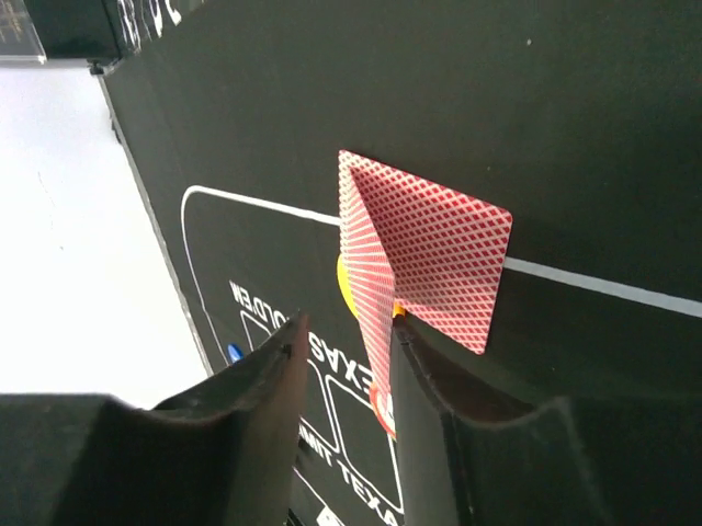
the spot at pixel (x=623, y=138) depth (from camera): 10.3 cm
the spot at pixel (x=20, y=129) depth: 58.4 cm
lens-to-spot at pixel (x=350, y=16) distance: 16.0 cm
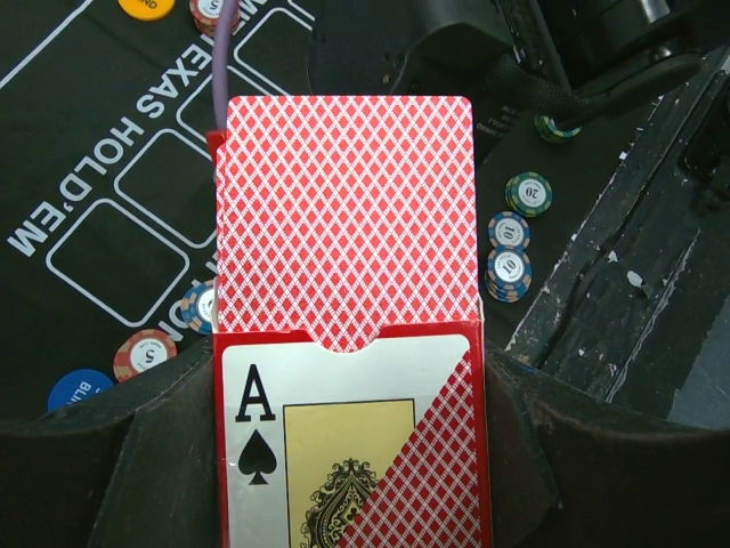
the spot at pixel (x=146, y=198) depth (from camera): 36.7 cm
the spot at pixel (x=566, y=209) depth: 41.8 cm
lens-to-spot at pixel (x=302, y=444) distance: 6.6 cm
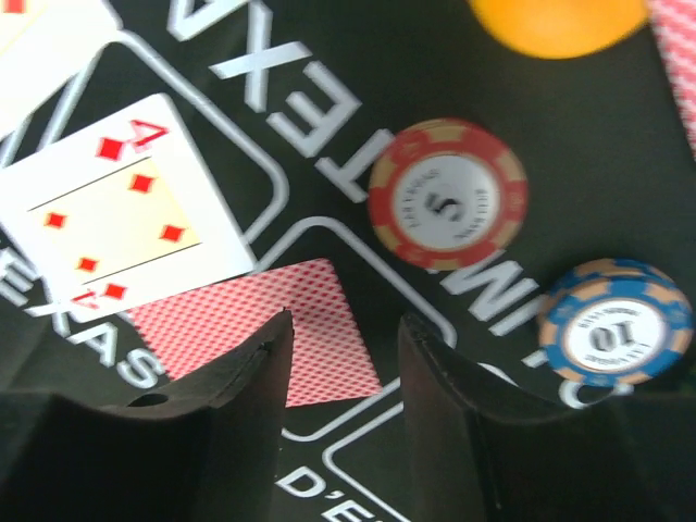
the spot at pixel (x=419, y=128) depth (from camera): 10.9 cm
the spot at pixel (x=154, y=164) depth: 13.7 cm
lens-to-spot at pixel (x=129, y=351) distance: 18.1 cm
